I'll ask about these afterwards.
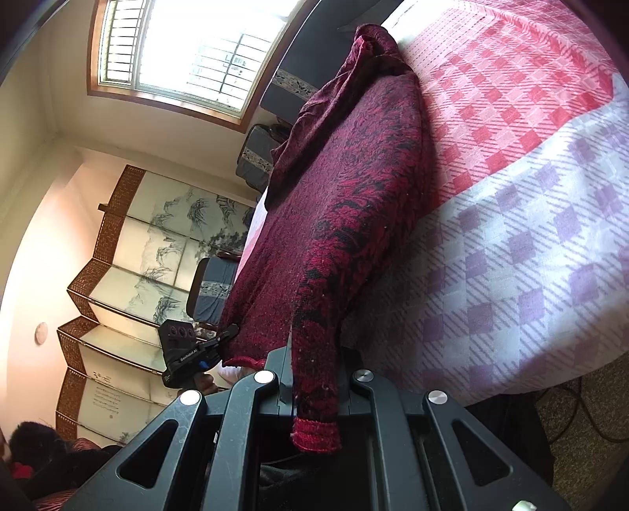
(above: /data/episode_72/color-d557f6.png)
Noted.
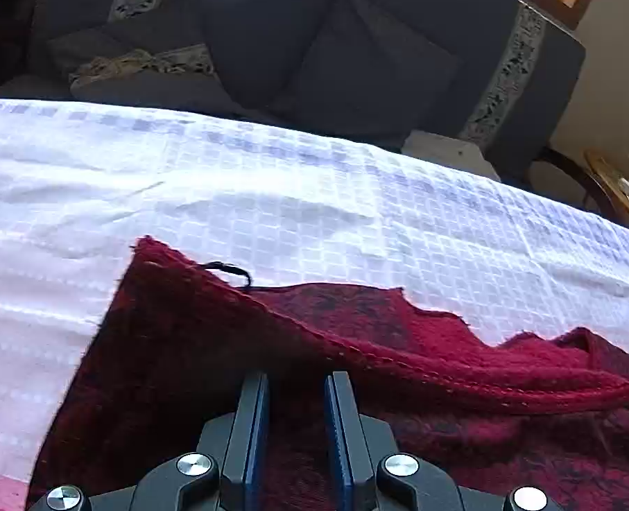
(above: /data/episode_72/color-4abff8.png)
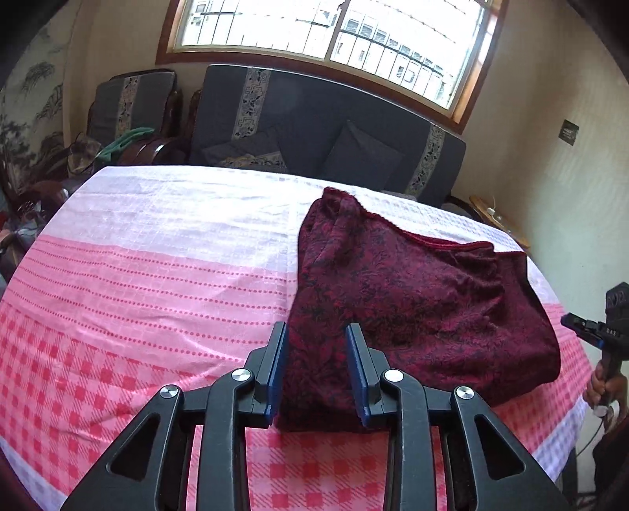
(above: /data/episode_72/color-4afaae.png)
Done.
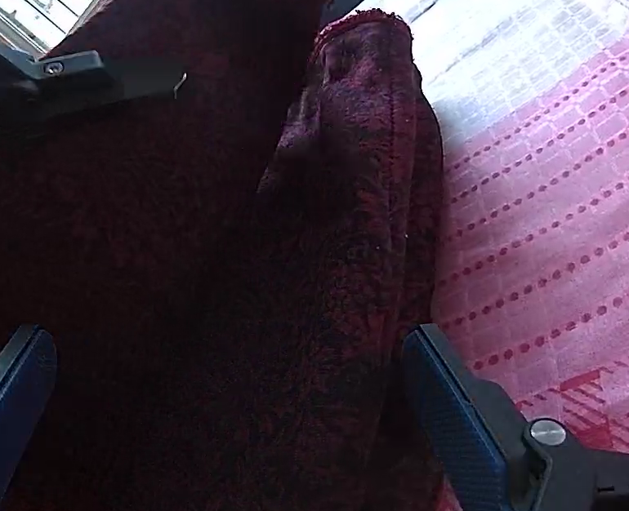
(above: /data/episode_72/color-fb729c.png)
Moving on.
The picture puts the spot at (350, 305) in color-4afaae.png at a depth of 0.19 metres.
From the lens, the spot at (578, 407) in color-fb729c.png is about 0.12 metres away.
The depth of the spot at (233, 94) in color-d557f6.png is 1.61 metres.
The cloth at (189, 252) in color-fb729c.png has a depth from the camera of 0.15 metres.
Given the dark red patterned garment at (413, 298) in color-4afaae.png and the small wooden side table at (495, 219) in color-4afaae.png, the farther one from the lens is the small wooden side table.
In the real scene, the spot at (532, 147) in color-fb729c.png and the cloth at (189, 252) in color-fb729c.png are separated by 0.14 metres, point to point.
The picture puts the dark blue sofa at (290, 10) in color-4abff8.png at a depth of 0.92 metres.
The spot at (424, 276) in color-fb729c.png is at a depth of 0.18 metres.
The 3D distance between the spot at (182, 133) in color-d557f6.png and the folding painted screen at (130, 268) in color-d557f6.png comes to 1.32 metres.
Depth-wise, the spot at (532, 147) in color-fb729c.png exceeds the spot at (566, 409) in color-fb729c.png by 0.07 metres.
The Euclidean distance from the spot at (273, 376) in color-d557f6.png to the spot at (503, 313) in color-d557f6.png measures 0.10 metres.
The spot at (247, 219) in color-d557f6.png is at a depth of 2.32 metres.
